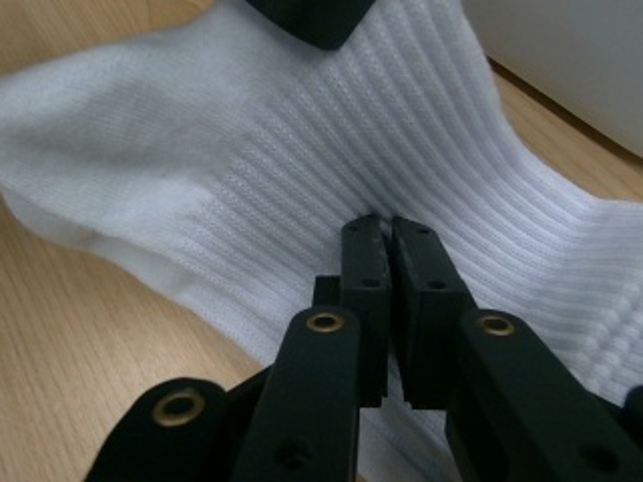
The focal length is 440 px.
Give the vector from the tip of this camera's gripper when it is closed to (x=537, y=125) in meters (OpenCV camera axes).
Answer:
(0.055, -0.045, 0.028)

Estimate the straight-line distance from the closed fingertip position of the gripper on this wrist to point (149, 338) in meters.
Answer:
0.064

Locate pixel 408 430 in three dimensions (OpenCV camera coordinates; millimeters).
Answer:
(18, 39, 89)

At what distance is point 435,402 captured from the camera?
0.077 m

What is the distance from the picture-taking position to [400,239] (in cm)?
9.2

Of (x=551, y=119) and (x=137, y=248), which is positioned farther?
(x=551, y=119)

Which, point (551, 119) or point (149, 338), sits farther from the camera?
point (551, 119)

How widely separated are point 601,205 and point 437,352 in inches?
2.82

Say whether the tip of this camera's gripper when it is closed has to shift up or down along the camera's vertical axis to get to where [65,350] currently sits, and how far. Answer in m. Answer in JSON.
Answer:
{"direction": "down", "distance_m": 0.022}

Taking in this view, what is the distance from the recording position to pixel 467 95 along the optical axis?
103 mm

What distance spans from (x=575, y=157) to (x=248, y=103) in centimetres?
10.1

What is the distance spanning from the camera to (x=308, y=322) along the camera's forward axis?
69 mm

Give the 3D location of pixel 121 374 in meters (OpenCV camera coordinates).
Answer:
(-0.051, 0.034, 0.114)

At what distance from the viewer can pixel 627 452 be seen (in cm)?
4.4

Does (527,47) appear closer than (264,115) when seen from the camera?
No

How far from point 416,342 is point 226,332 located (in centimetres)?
4.9

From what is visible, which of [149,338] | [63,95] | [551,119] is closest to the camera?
[63,95]

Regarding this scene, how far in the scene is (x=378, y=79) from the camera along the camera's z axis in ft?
0.352

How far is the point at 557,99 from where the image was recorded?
0.440 ft

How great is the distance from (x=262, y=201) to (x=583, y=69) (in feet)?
0.325

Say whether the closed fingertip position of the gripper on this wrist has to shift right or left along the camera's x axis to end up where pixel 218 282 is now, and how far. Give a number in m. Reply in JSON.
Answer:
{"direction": "left", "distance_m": 0.040}

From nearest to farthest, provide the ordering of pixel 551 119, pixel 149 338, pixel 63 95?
pixel 63 95 → pixel 149 338 → pixel 551 119

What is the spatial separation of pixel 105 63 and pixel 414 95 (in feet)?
0.233

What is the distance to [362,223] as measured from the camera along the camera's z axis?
0.328 feet

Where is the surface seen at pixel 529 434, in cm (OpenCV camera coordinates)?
(2.4, 2.2, 4.8)

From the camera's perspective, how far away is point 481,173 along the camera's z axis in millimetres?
110

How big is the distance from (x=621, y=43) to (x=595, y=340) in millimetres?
76
